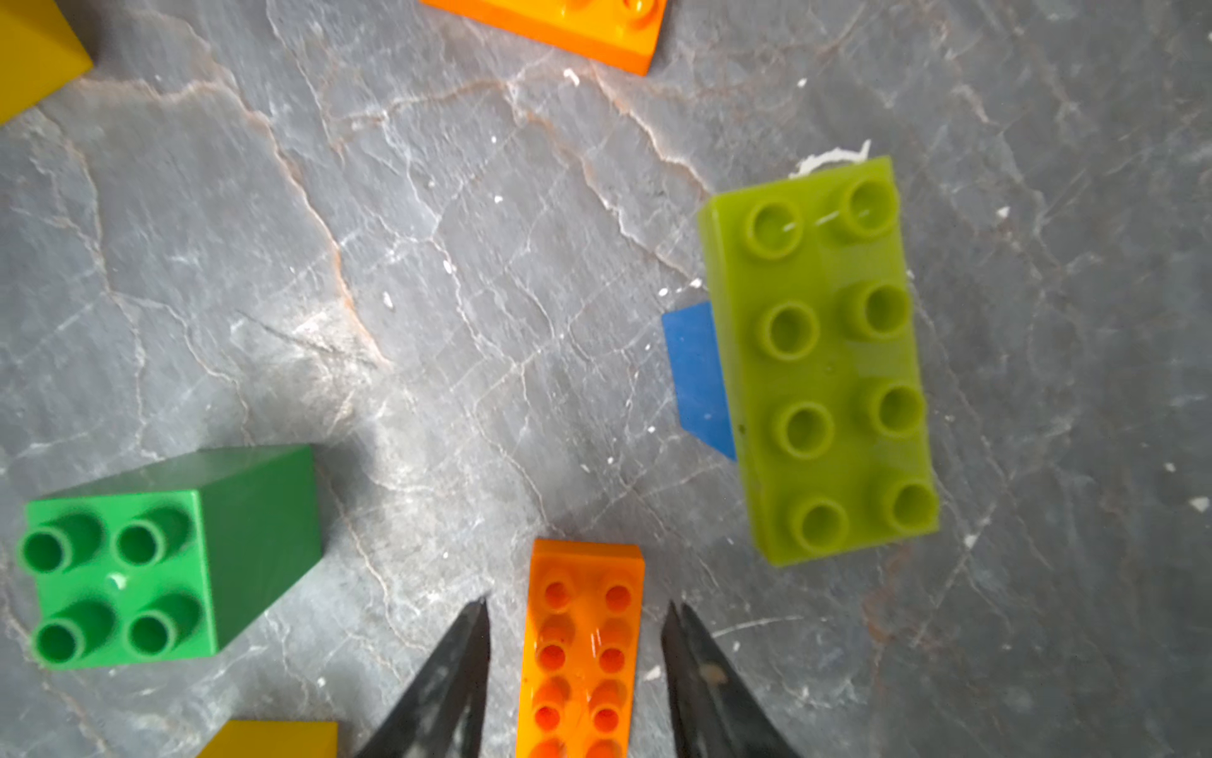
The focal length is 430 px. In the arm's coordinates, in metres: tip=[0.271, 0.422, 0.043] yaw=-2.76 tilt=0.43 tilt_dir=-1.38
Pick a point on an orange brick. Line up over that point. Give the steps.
Orange brick: pixel (587, 580)
Spot straight below the gripper: (581, 582)
Error right in the picture ~ 0.001 m
Error up in the picture ~ 0.001 m
Picture right, in the arm's axes = (cos(yaw), sin(yaw)) = (cos(-2.76), sin(-2.76)) = (-0.928, -0.372)
Picture up, in the arm's axes = (-sin(yaw), cos(yaw)) = (0.372, -0.928)
Move = error right * picture right + error up * picture up = 0.001 * (-0.928, -0.372) + 0.001 * (0.372, -0.928) = (-0.001, -0.001) m
Target = tip + move = (0.271, 0.422) + (-0.001, -0.001) = (0.270, 0.421) m
Length of the move = sqrt((-0.001)**2 + (-0.001)**2) = 0.001 m
Already lined up (within 0.02 m)? 0.001 < 0.02, so yes
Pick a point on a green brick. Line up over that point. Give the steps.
Green brick: pixel (802, 240)
Spot straight below the gripper: (581, 582)
Error right in the picture ~ 0.034 m
Error up in the picture ~ 0.074 m
Picture right, in the arm's axes = (cos(yaw), sin(yaw)) = (cos(-2.76), sin(-2.76)) = (-0.928, -0.372)
Picture up, in the arm's axes = (-sin(yaw), cos(yaw)) = (0.372, -0.928)
Move = error right * picture right + error up * picture up = 0.034 * (-0.928, -0.372) + 0.074 * (0.372, -0.928) = (-0.004, -0.081) m
Target = tip + move = (0.271, 0.422) + (-0.004, -0.081) = (0.267, 0.341) m
Length of the move = sqrt((-0.004)**2 + (-0.081)**2) = 0.081 m
Already lined up (within 0.02 m)? 0.081 >= 0.02, so no
